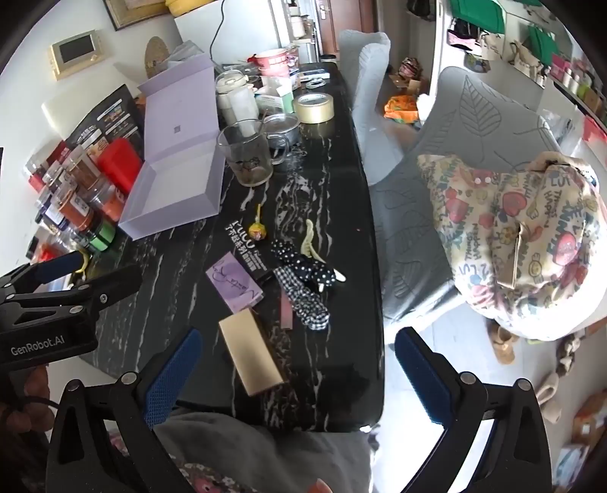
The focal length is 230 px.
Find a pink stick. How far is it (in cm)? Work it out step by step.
Pixel: (286, 311)
Edge pixels: (286, 295), (286, 329)
Span in pixels = 329 − 295 = 34 px
True span ≈ 4.3 cm
Distance = focal length × true span / span in pixels = 230 × 4.3 / 34 = 29.1 cm
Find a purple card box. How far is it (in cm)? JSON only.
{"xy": [234, 283], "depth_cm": 32.0}
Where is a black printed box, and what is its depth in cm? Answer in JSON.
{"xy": [247, 247], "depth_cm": 34.2}
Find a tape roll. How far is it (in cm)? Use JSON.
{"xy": [315, 107], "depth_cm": 47.6}
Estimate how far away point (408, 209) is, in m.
0.479
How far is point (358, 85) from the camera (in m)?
0.498
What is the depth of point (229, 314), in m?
0.317
